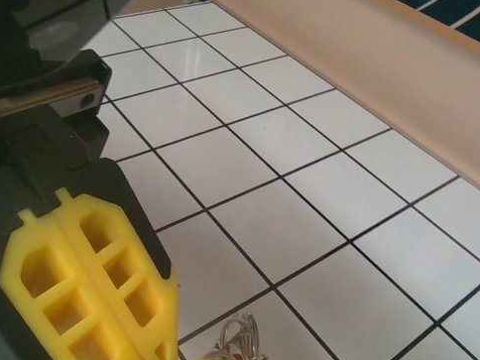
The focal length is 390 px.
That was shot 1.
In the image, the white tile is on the right.
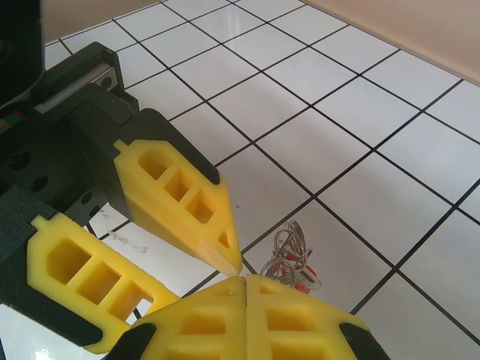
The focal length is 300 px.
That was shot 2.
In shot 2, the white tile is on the right.
